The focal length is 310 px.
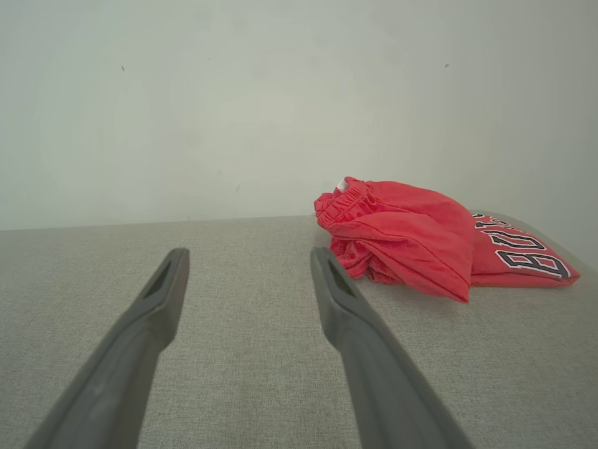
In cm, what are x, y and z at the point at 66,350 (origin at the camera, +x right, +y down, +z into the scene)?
(-19.3, 10.6, 23.1)

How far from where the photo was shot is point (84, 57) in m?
0.485

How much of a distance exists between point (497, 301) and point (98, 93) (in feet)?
2.153

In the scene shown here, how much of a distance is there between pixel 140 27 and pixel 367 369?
0.608 meters

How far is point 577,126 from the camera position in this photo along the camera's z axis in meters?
0.560

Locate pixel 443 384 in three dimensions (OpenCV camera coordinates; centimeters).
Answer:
(9.8, 10.9, 22.1)

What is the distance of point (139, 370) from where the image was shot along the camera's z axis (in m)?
0.063

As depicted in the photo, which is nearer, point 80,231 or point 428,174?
point 80,231

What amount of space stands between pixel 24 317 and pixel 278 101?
0.466 m

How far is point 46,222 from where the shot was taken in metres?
0.608

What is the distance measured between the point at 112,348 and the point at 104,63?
0.607 meters

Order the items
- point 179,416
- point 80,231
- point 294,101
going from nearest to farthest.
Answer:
point 179,416
point 80,231
point 294,101

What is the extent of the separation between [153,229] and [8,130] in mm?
420

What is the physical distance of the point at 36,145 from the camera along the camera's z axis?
541mm

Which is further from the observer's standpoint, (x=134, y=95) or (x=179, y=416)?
(x=134, y=95)

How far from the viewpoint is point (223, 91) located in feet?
1.703

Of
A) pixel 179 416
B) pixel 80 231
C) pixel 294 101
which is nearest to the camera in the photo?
pixel 179 416

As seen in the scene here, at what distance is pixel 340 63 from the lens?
51.0cm

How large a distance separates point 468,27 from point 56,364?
677mm

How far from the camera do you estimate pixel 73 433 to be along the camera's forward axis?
4.7 centimetres

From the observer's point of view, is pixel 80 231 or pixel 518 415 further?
pixel 80 231

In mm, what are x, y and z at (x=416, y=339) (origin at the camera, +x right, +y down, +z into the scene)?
(91, 90, 252)

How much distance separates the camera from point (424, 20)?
492 millimetres
